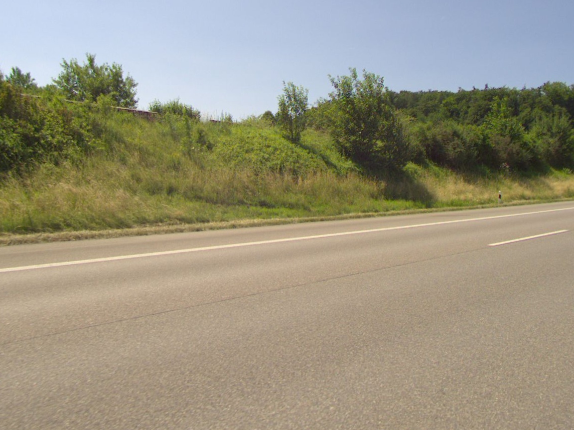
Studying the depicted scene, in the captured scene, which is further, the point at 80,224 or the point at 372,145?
the point at 372,145

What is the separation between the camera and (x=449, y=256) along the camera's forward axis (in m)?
10.3

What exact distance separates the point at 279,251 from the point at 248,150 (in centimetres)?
1597

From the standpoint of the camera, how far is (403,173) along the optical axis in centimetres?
3395

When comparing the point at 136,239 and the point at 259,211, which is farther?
the point at 259,211

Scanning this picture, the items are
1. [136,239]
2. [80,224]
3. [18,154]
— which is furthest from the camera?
[18,154]

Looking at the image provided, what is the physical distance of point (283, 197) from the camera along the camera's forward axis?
77.2 ft

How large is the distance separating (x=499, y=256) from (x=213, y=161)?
15199 millimetres

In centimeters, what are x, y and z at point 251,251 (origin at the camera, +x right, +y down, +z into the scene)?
(-76, 75, 1059)

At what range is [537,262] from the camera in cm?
983

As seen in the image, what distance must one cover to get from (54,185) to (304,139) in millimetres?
18208

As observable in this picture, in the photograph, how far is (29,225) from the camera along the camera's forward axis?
13555mm

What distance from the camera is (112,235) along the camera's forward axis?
13041mm

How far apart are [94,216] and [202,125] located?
1106 centimetres

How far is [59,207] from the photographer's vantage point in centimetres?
1460

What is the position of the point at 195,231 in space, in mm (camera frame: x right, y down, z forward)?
(-2705, 476, 14516)

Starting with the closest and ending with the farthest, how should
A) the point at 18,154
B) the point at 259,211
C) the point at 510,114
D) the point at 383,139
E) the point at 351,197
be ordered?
the point at 18,154 → the point at 259,211 → the point at 351,197 → the point at 383,139 → the point at 510,114

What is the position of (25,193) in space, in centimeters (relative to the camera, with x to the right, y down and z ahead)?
(-840, -63, 1520)

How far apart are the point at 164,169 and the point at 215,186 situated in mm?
2409

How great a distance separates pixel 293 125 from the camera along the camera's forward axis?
99.5 feet

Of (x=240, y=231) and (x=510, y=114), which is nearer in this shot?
(x=240, y=231)

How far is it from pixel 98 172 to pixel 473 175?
32.4 meters

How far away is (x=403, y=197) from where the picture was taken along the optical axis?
31047 mm
